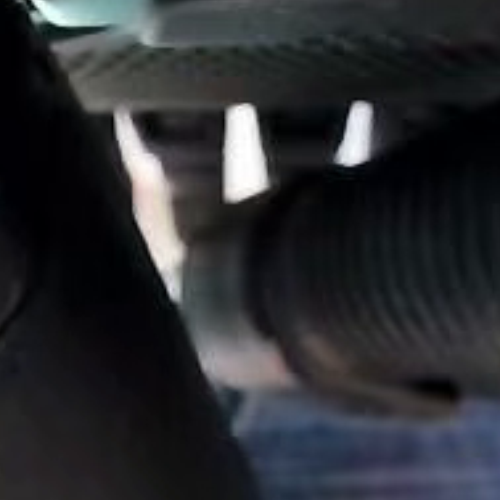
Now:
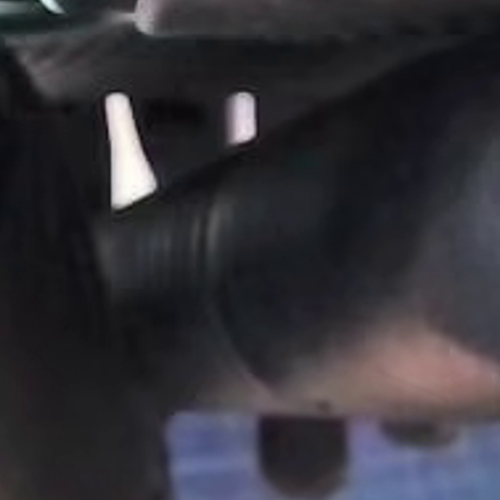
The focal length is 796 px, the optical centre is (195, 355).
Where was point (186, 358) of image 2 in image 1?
moved
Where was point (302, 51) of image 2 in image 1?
on the gripper
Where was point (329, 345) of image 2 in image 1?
moved
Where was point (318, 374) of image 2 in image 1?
moved
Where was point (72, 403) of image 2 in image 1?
on the gripper
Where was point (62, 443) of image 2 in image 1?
on the gripper
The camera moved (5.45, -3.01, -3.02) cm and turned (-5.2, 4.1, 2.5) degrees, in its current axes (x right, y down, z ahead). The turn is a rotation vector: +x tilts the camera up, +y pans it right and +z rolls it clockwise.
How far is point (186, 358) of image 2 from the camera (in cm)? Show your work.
In image 1: it moved, so can't triangulate
Depth by eye ≈ 7.9 cm
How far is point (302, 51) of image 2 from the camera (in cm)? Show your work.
In image 1: it moves with the camera, so can't triangulate
Depth by eye ≈ 7.4 cm
